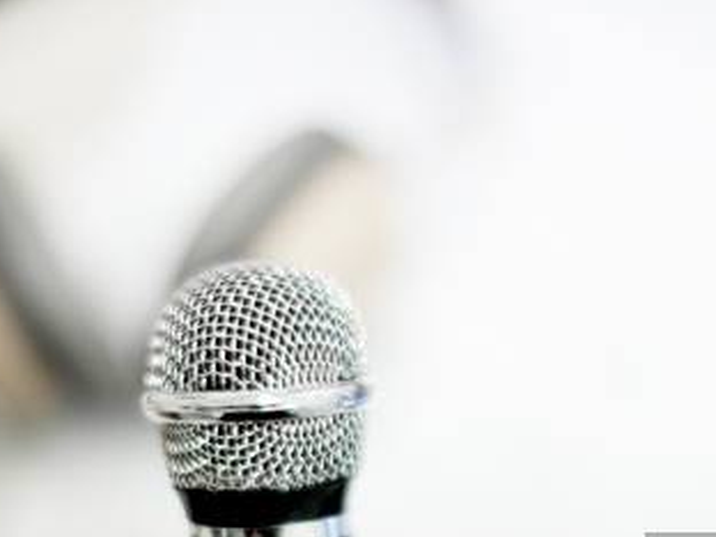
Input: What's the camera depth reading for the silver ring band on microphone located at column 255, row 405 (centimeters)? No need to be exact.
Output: 25 cm.
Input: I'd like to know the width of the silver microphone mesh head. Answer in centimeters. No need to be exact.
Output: 5 cm.
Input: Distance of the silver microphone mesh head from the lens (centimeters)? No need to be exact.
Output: 26 cm.
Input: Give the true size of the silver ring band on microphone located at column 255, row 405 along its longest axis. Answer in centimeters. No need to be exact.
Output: 4 cm.
